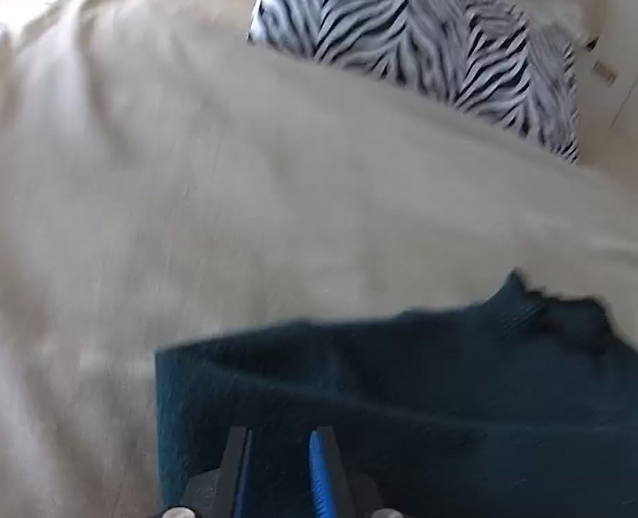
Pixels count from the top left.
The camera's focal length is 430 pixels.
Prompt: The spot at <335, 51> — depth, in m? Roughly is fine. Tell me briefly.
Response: The spot at <335, 51> has a depth from the camera of 0.57m.

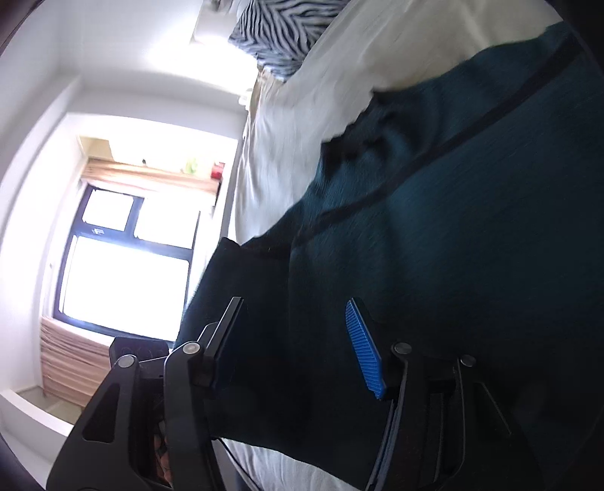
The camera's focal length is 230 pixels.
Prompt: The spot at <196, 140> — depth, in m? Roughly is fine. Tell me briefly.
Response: The spot at <196, 140> has a depth from the camera of 1.81m.

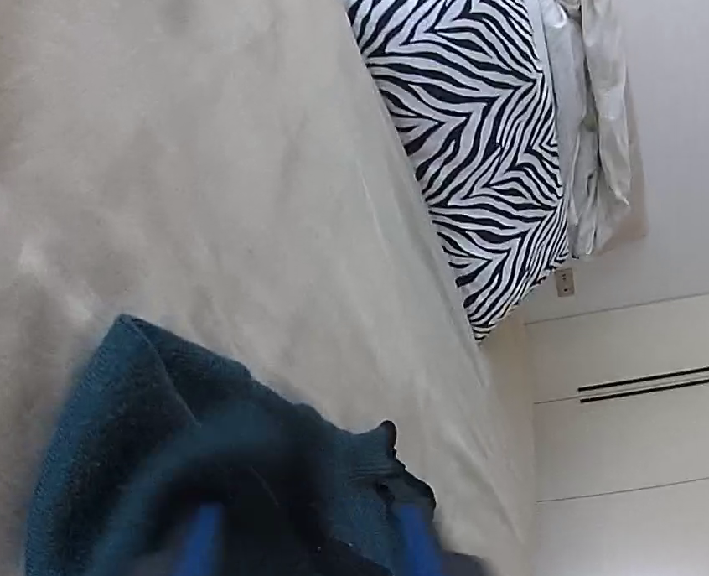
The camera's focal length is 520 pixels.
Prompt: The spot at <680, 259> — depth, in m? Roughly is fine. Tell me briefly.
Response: The spot at <680, 259> has a depth from the camera of 2.10m.

